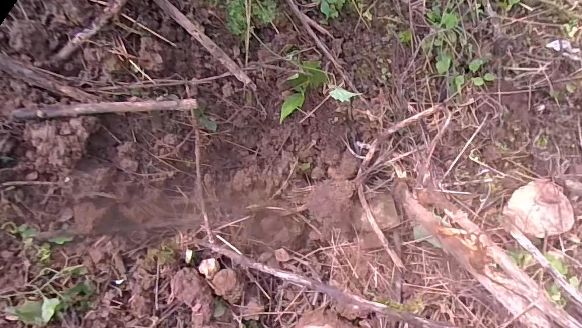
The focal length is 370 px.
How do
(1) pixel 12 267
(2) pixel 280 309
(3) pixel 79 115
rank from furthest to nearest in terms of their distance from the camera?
(2) pixel 280 309 > (1) pixel 12 267 > (3) pixel 79 115

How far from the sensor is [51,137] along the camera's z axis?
370mm

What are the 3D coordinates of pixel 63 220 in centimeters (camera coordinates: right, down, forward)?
(-24.8, 6.2, 40.7)

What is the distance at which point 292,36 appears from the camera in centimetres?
42.8

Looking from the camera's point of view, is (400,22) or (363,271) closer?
(400,22)

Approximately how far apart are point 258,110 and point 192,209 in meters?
0.145

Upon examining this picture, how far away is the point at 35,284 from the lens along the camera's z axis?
40.7 centimetres

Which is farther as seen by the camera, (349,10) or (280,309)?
(280,309)

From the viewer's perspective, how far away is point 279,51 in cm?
42.7

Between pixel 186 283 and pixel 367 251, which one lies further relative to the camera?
pixel 367 251

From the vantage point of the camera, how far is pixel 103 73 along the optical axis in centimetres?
38.1

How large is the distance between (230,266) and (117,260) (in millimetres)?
129

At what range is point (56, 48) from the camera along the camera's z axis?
36.6 cm

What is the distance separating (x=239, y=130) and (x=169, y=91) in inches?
3.82

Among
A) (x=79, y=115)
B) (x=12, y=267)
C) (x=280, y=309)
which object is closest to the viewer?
(x=79, y=115)

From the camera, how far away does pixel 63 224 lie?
408mm

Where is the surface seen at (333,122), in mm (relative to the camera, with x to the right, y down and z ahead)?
(57, -55, 486)

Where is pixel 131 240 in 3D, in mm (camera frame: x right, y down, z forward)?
(-177, 84, 411)

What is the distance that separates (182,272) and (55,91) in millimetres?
234

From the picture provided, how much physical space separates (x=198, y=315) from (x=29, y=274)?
186 mm

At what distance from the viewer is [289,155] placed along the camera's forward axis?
1.571ft

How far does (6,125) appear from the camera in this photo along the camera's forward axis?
377mm

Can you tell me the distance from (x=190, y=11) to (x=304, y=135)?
0.202 m
